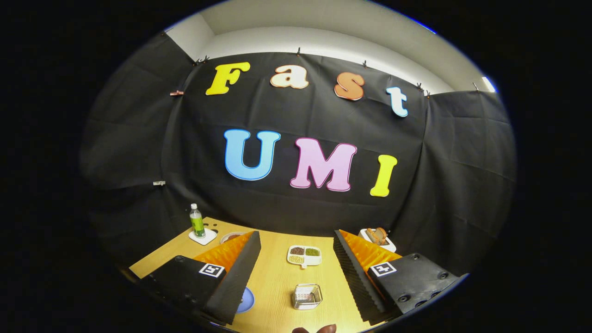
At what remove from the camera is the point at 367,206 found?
34.82 inches

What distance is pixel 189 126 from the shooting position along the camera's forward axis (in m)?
0.79

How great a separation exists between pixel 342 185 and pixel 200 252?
870 millimetres

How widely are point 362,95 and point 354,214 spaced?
0.89 meters

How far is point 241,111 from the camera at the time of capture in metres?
0.79

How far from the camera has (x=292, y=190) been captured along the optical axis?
0.85 metres

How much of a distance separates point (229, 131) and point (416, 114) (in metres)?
1.34

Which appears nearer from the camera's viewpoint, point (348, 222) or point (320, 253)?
point (320, 253)

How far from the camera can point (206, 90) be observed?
2.499 ft

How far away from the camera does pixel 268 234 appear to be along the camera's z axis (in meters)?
0.81

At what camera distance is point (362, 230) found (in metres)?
0.65

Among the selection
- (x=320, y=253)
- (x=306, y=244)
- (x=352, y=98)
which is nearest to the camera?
(x=320, y=253)

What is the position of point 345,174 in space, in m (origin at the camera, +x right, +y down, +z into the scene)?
(0.262, 0.009, 0.847)

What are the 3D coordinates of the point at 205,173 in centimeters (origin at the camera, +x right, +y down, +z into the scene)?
(-60.6, 0.7, 83.8)

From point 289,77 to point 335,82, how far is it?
0.29 m

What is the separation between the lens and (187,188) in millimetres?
878

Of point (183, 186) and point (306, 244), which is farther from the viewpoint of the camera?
point (183, 186)

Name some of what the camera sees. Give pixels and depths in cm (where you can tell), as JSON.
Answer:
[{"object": "counter", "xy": [278, 277], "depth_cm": 44.5}, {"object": "divided dish", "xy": [305, 256], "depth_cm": 59.2}, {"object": "toaster", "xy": [378, 238], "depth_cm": 52.8}, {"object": "bottle", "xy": [197, 221], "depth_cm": 59.1}, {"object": "plate", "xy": [246, 301]}, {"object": "wire cutlery holder", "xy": [307, 296]}]
